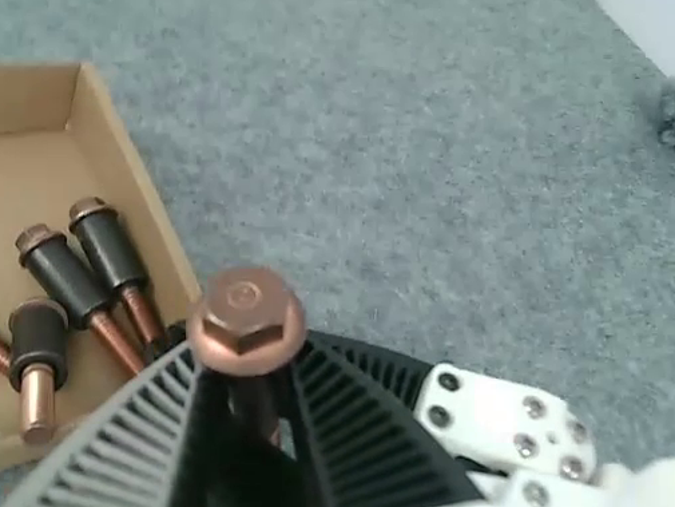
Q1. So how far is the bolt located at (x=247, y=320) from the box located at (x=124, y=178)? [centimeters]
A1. 16.5 cm

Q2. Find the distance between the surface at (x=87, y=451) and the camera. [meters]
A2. 0.086 m

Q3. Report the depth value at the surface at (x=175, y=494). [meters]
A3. 0.081 m

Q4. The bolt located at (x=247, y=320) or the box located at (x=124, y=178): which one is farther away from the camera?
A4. The box

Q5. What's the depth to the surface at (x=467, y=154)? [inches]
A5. 15.4 in

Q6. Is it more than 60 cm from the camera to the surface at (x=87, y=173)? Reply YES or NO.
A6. NO

